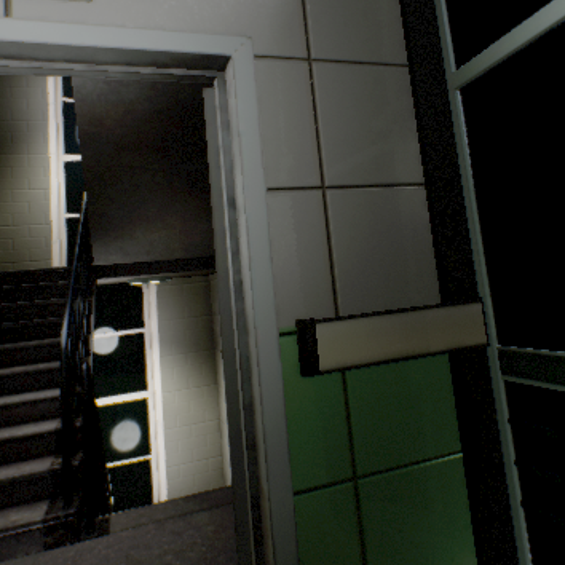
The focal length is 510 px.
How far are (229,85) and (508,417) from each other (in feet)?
5.26

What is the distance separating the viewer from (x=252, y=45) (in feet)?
5.75

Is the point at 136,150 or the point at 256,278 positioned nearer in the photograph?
the point at 256,278

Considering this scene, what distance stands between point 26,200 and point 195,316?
286cm

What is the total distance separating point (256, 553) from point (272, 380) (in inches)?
22.5

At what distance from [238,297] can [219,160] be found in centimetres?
55

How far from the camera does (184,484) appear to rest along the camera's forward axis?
7.75m

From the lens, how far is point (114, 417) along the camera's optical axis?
7.69m

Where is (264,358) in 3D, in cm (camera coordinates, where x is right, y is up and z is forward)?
(-6, -23, 173)

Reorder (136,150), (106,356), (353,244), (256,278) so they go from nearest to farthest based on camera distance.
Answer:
(256,278)
(353,244)
(136,150)
(106,356)

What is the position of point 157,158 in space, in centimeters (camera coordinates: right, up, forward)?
(-112, 113, 457)

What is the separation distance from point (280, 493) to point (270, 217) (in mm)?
884

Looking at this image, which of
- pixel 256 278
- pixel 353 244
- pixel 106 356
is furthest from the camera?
pixel 106 356

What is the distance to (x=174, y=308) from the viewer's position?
7772 millimetres

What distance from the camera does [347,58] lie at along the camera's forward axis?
1885mm

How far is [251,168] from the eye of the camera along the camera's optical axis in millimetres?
1737

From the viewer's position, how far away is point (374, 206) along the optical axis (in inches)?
74.5

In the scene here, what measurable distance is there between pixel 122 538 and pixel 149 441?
485 centimetres

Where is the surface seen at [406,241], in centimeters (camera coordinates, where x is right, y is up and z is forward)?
(47, 16, 192)

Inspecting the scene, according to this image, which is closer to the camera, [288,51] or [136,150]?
[288,51]

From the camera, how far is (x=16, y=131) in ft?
23.8

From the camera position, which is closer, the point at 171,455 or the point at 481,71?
the point at 481,71

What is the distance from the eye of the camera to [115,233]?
5337 mm
